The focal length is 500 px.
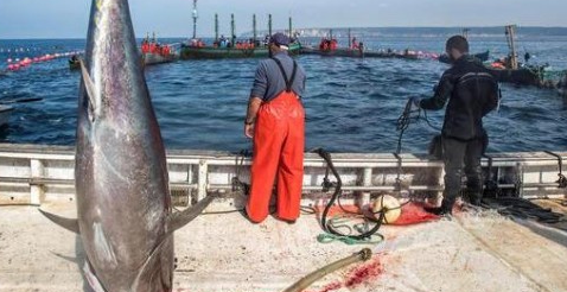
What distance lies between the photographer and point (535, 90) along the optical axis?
1339 inches

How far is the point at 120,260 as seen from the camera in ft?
10.2

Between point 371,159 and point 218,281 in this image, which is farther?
point 371,159

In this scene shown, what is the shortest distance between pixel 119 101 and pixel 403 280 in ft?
8.67

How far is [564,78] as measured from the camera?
29.7 metres

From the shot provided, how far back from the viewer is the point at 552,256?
460 centimetres

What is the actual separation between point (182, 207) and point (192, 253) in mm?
1148

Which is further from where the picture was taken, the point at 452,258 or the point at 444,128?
the point at 444,128

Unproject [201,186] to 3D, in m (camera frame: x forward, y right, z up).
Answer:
(5.59, -0.91, -0.45)

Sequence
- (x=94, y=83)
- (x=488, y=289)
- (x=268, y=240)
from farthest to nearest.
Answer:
(x=268, y=240) → (x=488, y=289) → (x=94, y=83)

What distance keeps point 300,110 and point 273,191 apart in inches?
42.8

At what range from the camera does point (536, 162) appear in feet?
19.9

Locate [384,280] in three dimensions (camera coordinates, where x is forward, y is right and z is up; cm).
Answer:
(410, 84, -112)

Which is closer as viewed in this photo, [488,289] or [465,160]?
[488,289]

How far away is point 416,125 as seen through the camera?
19621 millimetres

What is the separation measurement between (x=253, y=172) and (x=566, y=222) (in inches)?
139

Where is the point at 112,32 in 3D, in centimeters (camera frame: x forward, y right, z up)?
(304, -103, 68)

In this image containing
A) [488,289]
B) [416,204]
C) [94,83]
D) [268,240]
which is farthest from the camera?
[416,204]

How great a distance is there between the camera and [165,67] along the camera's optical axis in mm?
46357

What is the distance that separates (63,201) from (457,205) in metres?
4.47

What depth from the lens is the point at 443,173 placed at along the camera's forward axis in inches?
234

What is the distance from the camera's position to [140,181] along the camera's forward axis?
123 inches

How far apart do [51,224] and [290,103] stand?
104 inches
